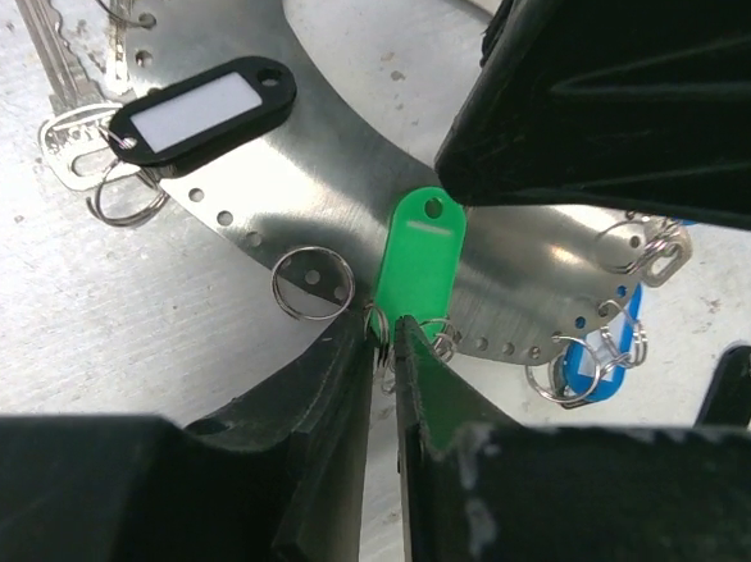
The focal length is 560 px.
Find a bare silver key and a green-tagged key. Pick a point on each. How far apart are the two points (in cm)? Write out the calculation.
Bare silver key: at (74, 87), depth ≈ 14.2 cm
Green-tagged key: at (418, 273), depth ≈ 16.0 cm
Offset across the image ≈ 10.2 cm
Depth offset = 16.0 - 14.2 = 1.8 cm
Distance = √(offset across the image² + depth offset²) = √(10.2² + 1.8²) = 10.4 cm
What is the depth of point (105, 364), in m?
0.150
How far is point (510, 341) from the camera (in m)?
0.182
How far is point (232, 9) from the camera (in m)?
0.152
